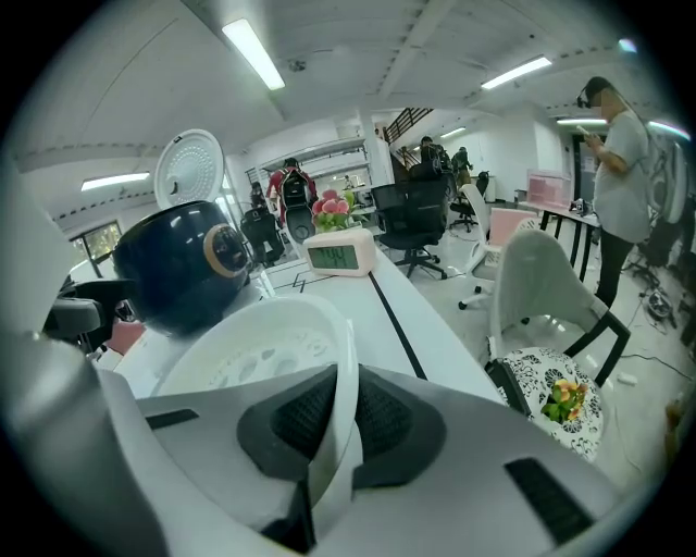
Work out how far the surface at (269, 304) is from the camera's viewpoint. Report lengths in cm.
15.5 cm
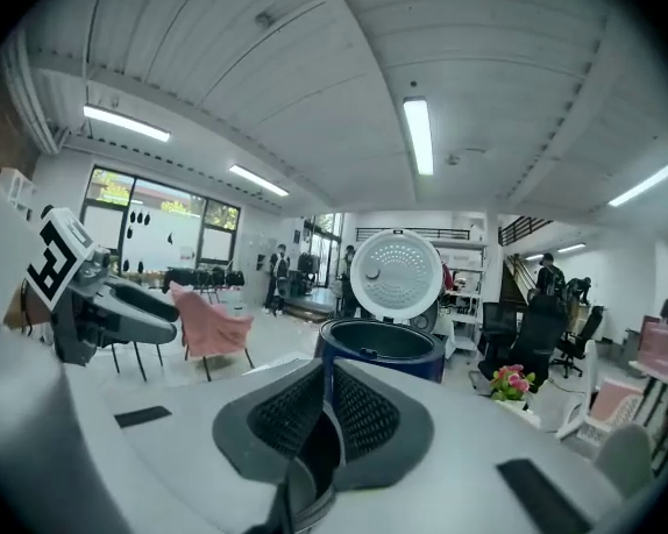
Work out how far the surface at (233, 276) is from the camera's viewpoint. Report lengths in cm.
295.2 cm
